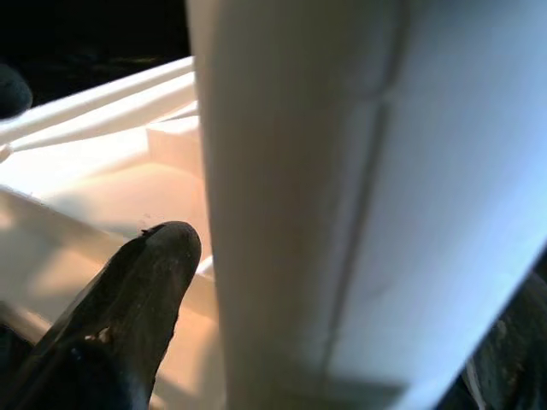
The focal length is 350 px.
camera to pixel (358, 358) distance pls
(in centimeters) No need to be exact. ~6 cm
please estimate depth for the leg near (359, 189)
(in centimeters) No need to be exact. ~7 cm
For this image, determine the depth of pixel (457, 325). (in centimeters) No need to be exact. ~6 cm
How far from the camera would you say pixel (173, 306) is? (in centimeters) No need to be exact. ~8 cm
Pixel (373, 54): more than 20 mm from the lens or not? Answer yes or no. Yes
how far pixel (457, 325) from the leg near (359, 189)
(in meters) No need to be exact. ~0.03 m
